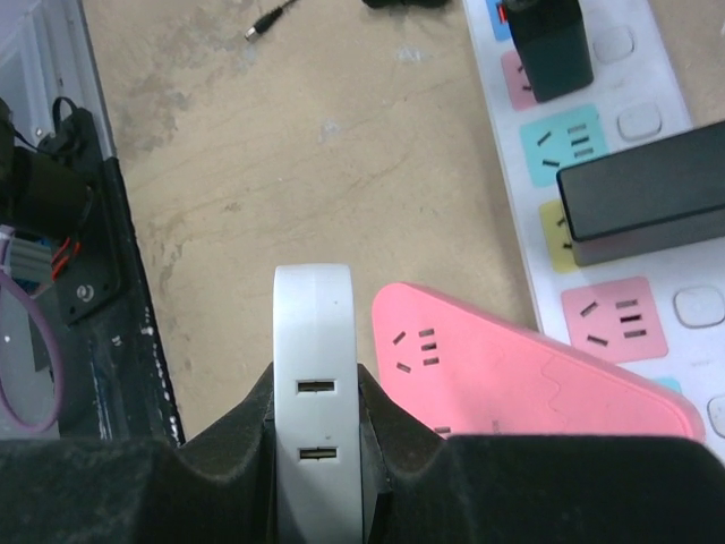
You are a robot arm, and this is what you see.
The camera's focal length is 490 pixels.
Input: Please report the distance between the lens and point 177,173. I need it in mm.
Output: 380
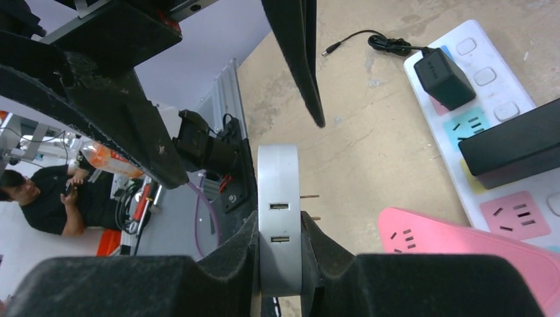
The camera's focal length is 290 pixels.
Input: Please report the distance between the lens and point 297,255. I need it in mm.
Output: 81
